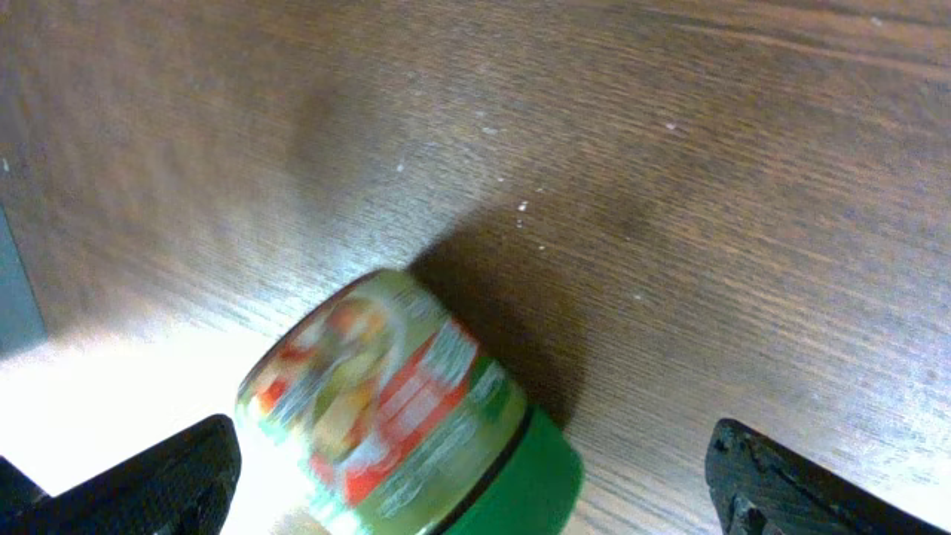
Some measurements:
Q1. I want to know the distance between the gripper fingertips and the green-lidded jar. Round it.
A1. 4 cm

